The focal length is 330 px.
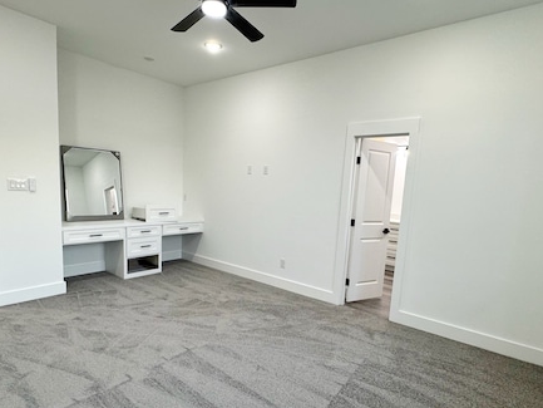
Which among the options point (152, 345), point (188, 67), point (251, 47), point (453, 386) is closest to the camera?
point (453, 386)

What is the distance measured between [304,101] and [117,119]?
110 inches

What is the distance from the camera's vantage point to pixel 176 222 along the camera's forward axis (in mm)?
5082

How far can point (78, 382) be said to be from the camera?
7.00ft

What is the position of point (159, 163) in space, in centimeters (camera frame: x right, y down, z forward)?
(-184, -63, 550)

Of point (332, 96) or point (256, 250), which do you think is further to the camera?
point (256, 250)

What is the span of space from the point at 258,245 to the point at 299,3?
2.93m

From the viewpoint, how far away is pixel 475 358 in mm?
2687

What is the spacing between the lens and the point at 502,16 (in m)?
2.88

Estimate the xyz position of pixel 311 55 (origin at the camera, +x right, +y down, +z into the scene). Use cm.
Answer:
(49, -175, 408)

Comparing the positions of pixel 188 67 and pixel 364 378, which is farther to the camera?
pixel 188 67

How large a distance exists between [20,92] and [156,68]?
1835 millimetres

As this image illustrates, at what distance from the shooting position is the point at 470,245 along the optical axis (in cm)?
298

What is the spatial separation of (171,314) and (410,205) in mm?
2735

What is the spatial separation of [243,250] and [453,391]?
3.23 m

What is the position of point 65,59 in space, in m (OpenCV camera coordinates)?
(-2.66, -1.84, 4.43)

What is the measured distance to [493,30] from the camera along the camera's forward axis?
2.92 meters

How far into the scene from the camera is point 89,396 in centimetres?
200

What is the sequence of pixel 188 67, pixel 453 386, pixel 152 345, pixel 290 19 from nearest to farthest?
pixel 453 386, pixel 152 345, pixel 290 19, pixel 188 67

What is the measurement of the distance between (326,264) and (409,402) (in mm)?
2005

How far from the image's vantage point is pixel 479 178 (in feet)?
9.66

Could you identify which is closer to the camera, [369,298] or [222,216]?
[369,298]

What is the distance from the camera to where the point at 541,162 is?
266 cm
